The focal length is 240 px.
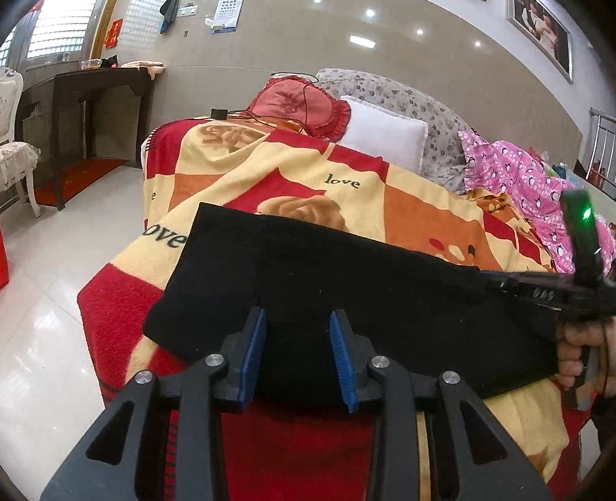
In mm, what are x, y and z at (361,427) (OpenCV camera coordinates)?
(27, 85, 91)

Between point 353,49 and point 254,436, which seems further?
point 353,49

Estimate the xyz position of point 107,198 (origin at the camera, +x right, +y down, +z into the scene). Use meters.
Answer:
(-1.164, -0.310, 1.018)

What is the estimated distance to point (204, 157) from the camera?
0.460 metres

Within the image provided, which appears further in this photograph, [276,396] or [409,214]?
[409,214]

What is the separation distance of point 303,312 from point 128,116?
198.2 cm

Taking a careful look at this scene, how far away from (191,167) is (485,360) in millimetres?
574

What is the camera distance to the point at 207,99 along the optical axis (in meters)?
1.209

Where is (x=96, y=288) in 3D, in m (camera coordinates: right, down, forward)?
(-0.137, 0.024, 0.110)

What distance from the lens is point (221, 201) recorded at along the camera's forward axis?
0.750ft

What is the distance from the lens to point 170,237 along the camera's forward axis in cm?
16.8

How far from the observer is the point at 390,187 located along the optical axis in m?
0.384

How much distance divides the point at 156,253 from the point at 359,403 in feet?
0.525

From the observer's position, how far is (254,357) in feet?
0.286

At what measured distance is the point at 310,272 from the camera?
0.152m

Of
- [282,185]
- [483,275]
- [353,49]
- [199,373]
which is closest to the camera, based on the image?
[199,373]

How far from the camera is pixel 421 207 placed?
1.206 feet

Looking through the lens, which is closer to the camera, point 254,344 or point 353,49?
point 254,344

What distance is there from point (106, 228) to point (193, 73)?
3.603 ft

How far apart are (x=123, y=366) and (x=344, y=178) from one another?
0.352m

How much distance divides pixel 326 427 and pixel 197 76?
1.733 metres

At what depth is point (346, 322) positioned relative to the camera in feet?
0.355

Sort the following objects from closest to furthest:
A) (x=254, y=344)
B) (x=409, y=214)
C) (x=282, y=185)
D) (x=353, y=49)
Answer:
(x=254, y=344)
(x=282, y=185)
(x=409, y=214)
(x=353, y=49)
